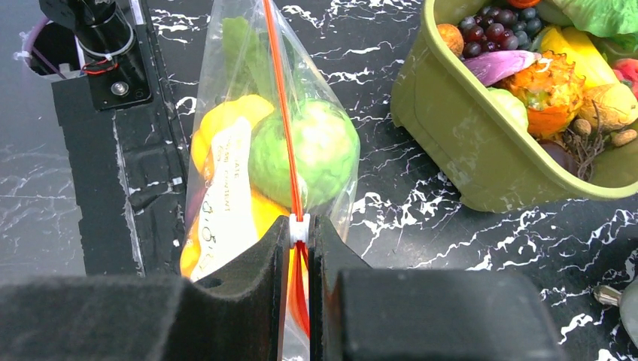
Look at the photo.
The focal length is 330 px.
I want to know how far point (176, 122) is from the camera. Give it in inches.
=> 16.5 in
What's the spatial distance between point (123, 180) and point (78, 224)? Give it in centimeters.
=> 6.6 cm
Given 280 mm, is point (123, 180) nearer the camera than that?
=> no
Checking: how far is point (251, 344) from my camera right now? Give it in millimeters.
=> 60 mm
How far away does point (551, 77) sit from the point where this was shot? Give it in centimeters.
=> 38.1 cm
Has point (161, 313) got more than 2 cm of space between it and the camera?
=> yes
